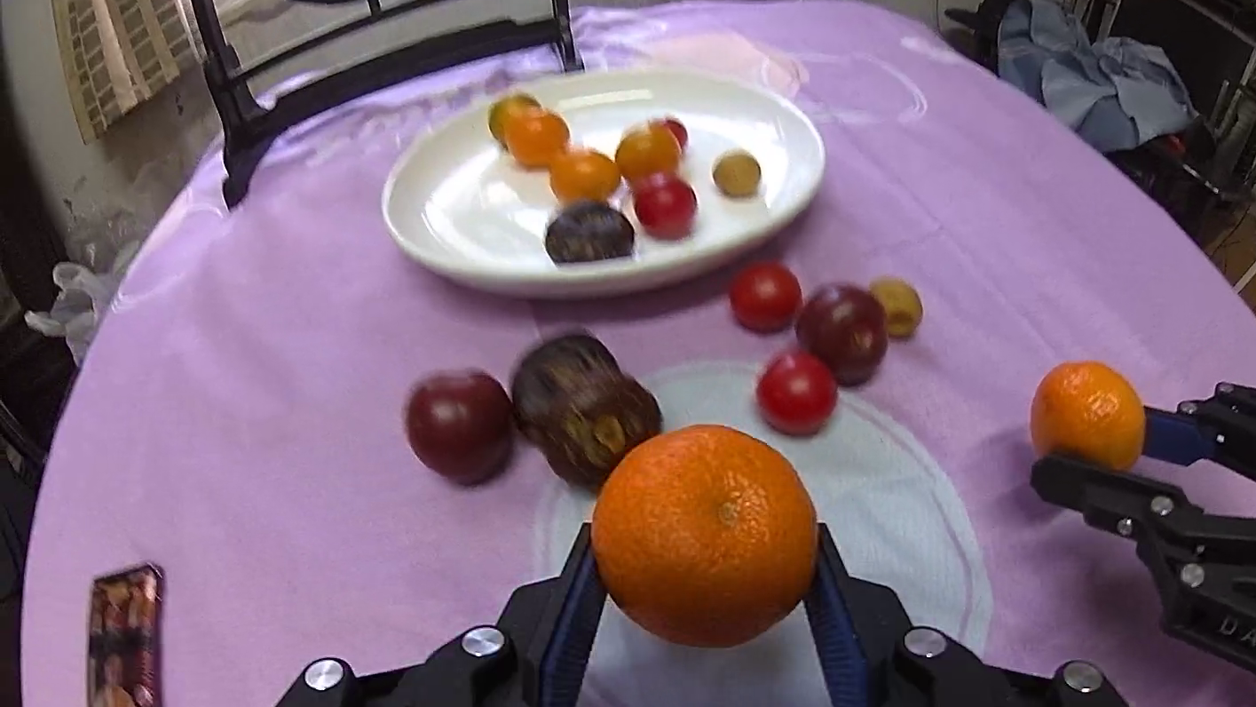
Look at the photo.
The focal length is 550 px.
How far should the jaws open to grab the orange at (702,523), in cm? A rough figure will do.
approx. 4 centimetres
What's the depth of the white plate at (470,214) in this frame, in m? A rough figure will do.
approx. 0.29 metres
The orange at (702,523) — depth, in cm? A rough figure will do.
approx. 9 centimetres
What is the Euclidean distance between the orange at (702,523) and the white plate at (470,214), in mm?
approx. 270 millimetres
